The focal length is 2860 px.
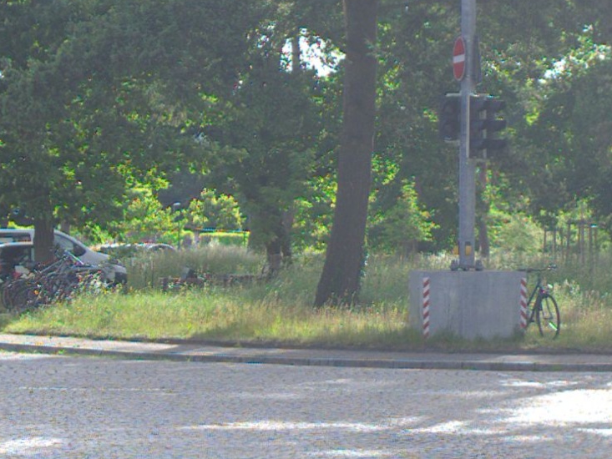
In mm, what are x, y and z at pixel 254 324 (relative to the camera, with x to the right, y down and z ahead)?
(-750, 1364, 41344)

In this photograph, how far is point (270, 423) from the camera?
23.8 metres

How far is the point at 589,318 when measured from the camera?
1774 inches

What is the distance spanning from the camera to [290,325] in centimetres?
4076

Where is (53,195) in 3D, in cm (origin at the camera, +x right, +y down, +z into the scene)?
(-521, -69, 5889)

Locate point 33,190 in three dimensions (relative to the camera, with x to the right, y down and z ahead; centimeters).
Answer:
(-557, -80, 5839)

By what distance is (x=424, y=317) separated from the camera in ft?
151

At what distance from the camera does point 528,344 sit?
3830 cm

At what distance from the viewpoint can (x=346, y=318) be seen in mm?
41158

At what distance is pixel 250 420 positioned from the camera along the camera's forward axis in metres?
24.3

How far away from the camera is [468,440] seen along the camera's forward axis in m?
22.4

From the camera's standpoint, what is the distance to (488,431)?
23.5 meters
